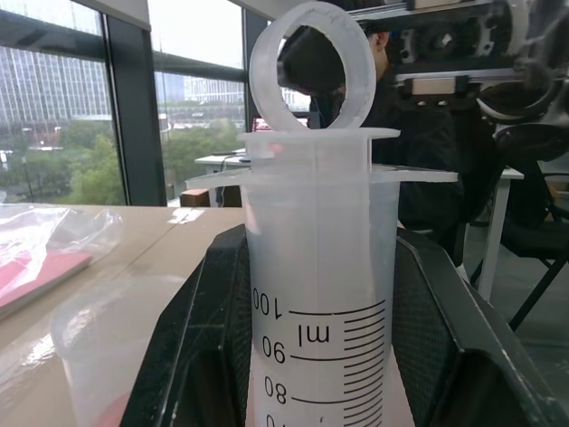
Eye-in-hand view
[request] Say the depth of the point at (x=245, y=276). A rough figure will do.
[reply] 8 cm
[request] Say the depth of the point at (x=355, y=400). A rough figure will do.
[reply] 8 cm
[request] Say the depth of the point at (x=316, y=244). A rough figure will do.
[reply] 7 cm
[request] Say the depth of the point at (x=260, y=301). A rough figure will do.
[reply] 8 cm
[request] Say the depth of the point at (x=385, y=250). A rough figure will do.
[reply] 8 cm
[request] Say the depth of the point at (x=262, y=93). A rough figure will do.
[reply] 8 cm
